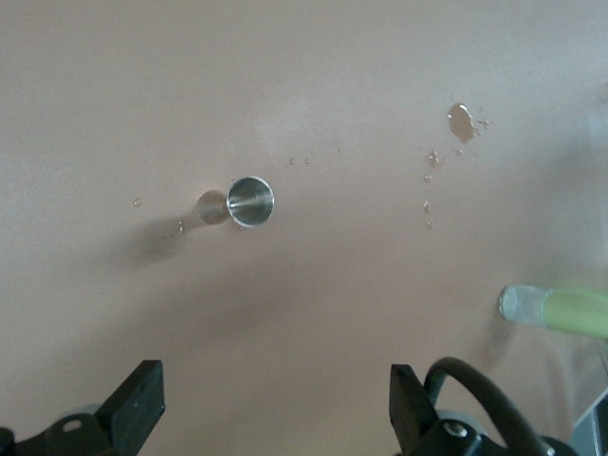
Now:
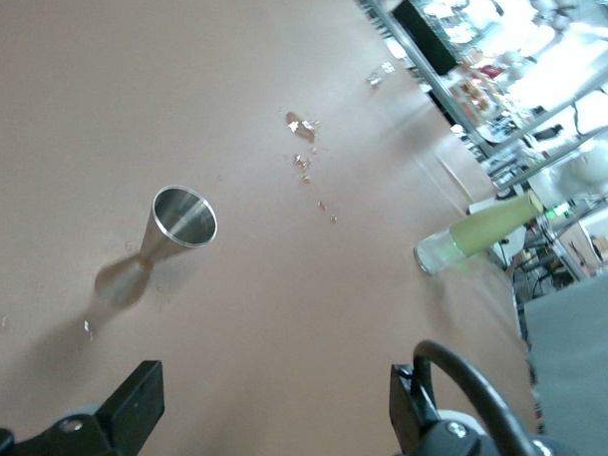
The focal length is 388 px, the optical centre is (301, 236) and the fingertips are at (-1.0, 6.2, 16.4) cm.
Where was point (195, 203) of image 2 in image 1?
[265, 193]
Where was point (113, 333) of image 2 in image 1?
[194, 236]
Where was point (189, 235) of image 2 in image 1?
[251, 213]
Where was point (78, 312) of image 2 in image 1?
[181, 213]
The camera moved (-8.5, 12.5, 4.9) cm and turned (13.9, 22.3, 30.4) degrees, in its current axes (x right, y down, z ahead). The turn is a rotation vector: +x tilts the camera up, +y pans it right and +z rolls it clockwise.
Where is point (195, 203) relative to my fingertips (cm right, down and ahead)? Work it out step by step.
Same point in image 1: (265, 193)
Lens distortion: small
Without the rotation = (265, 193) rotated by (-13.9, -22.3, -30.4) degrees = (111, 356)
Disparity in y = 356 - 203 = 153 px
Pixels from centre = 356 - 236 = 120 px
Depth = (focal length · move down - pixels from centre · move ahead) / disparity = (388 · 12.5 - 120 · 4.9) / 153 = (4850 - 588) / 153 = 4262 / 153 = 27.9 cm
Right of the camera = (x - centre x) · depth / focal length = (195 - 301) · 27.9 / 388 = -7.6 cm
Down from the camera = (y - centre y) · depth / focal length = (203 - 236) · 27.9 / 388 = -2.4 cm
From the fingertips = (right, down, depth) - fingertips = (-7.6, -2.4, 27.9) - (-1.0, 6.2, 16.4) = (-6.6, -8.6, 11.5) cm
Between the fingers? no
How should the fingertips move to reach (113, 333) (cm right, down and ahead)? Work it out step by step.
Same point in image 1: (194, 236)
Lens distortion: small
Without the rotation = (194, 236) rotated by (-13.9, -22.3, -30.4) degrees = (46, 456)
Disparity in y = 456 - 333 = 123 px
Pixels from centre = 456 - 236 = 220 px
Depth = (focal length · move down - pixels from centre · move ahead) / disparity = (388 · 12.5 - 220 · 4.9) / 123 = (4850 - 1078) / 123 = 3772 / 123 = 30.7 cm
Right of the camera = (x - centre x) · depth / focal length = (113 - 301) · 30.7 / 388 = -14.9 cm
Down from the camera = (y - centre y) · depth / focal length = (333 - 236) · 30.7 / 388 = 7.7 cm
From the fingertips = (right, down, depth) - fingertips = (-14.9, 7.7, 30.7) - (-1.0, 6.2, 16.4) = (-13.9, 1.5, 14.3) cm
Between the fingers? no
